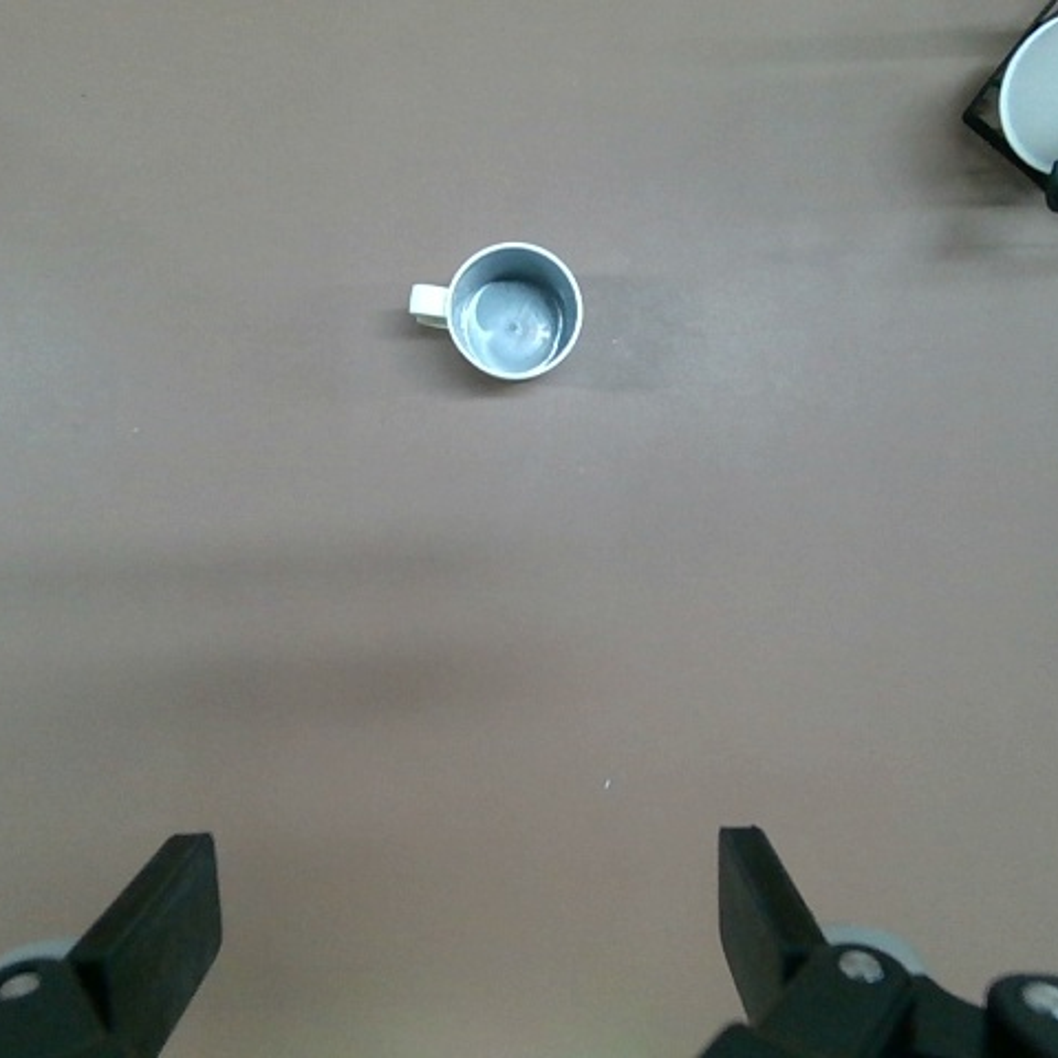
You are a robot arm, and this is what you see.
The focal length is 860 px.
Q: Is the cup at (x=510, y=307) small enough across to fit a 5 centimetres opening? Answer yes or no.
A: No.
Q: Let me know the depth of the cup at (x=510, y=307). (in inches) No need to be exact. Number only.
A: 24
